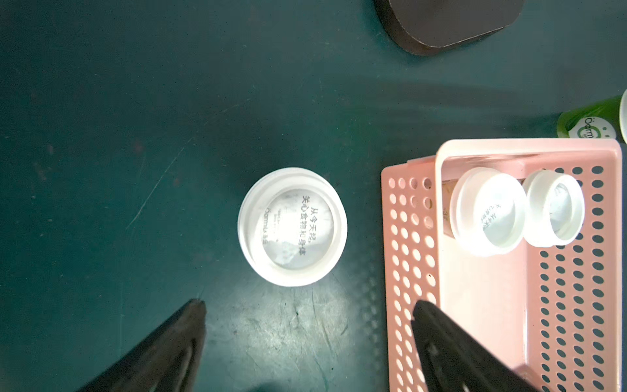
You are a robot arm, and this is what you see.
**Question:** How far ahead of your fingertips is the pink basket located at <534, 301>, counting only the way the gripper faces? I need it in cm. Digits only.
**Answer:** 14

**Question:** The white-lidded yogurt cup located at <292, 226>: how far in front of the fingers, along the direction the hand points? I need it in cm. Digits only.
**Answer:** 6

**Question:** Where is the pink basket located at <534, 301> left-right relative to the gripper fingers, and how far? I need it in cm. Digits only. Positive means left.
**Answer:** -31

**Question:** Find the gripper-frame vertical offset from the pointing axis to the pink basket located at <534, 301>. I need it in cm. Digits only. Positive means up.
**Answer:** -18

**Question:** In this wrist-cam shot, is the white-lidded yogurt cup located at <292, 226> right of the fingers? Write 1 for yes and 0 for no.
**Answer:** 0

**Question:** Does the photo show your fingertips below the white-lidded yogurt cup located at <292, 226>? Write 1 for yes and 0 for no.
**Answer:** 1

